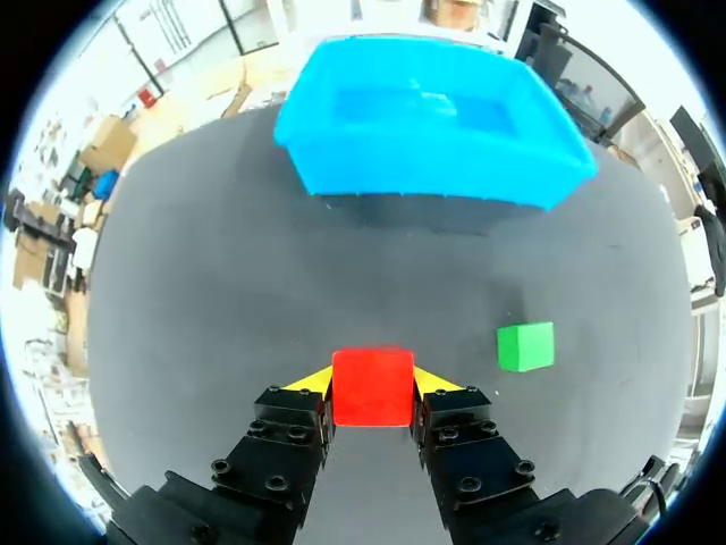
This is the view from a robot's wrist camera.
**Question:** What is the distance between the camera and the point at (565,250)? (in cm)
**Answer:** 16.7 centimetres

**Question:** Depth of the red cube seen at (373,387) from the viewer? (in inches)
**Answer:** 3.6 inches

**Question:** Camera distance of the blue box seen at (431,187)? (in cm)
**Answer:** 16.8 centimetres

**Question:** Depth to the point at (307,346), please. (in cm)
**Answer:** 15.3 centimetres

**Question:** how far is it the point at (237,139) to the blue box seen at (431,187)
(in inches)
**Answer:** 8.5 inches

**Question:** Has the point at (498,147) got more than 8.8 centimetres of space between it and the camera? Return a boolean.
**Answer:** true

